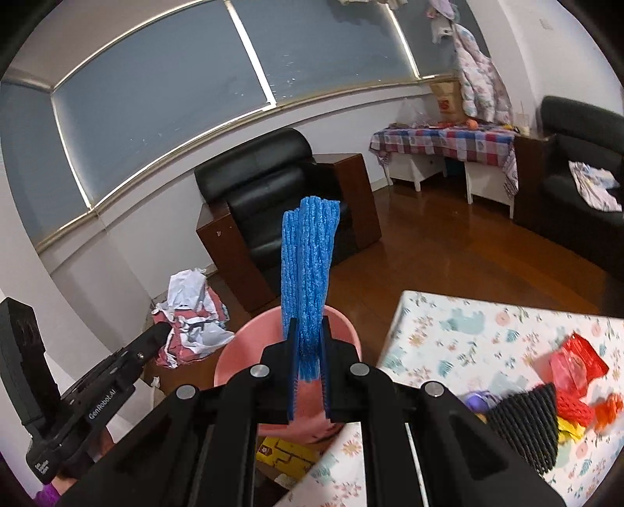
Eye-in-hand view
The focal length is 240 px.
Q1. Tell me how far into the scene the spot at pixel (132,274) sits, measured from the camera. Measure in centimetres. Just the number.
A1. 153.2

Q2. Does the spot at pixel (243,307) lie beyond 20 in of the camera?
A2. yes

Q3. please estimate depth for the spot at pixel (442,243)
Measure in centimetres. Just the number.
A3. 119.2

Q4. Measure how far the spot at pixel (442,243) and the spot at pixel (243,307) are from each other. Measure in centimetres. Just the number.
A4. 114.5

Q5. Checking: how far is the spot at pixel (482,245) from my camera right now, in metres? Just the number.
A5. 1.049

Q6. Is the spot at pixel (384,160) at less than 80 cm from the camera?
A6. no

